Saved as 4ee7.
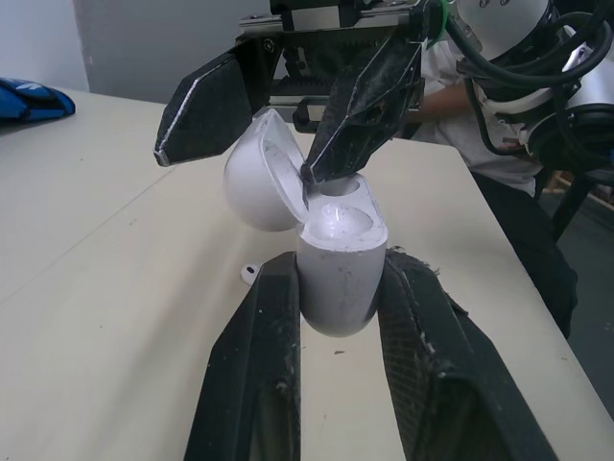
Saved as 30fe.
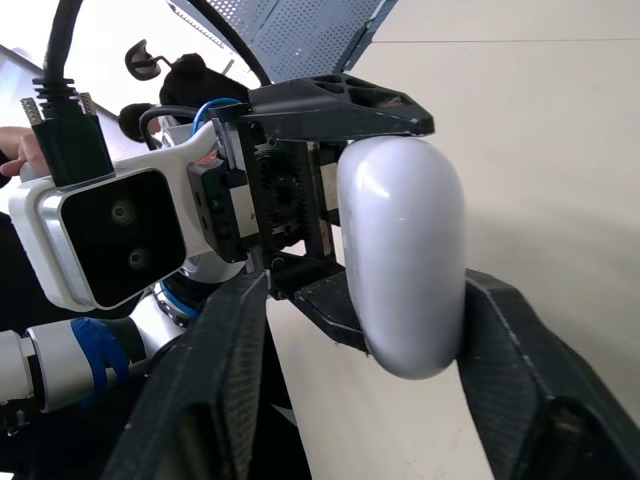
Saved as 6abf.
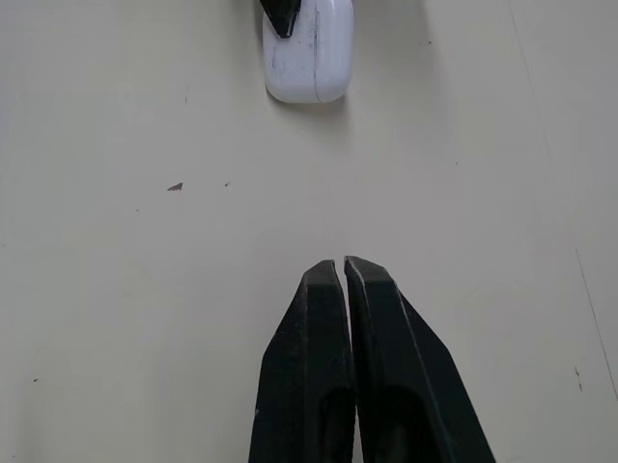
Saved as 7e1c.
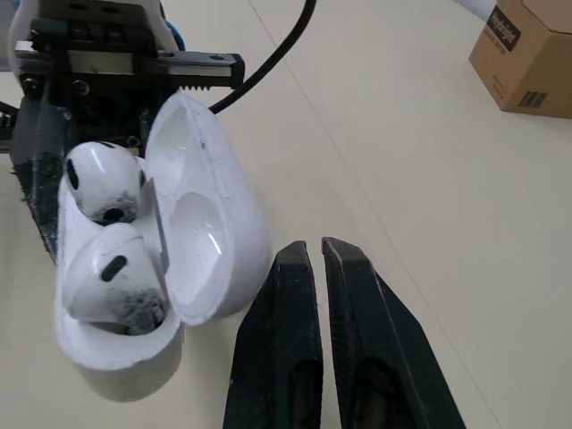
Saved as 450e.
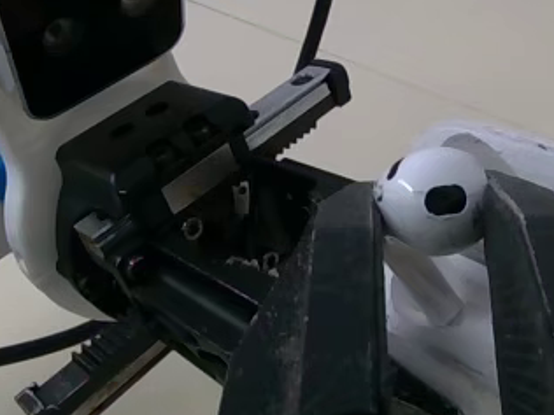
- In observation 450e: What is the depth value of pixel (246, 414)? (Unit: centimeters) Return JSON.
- {"result_cm": 6.3}
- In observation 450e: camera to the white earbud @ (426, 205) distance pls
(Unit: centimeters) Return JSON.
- {"result_cm": 9.0}
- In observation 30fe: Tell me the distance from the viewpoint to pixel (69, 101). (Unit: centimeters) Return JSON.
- {"result_cm": 12.3}
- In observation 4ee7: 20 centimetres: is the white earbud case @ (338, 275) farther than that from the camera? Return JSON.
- {"result": false}
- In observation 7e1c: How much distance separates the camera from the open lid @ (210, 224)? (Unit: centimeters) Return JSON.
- {"result_cm": 6.1}
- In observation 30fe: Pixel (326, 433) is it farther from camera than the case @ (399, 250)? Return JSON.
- {"result": true}
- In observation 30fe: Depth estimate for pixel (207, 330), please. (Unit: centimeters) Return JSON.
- {"result_cm": 7.1}
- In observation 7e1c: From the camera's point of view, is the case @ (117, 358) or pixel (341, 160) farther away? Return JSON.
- {"result": "pixel (341, 160)"}
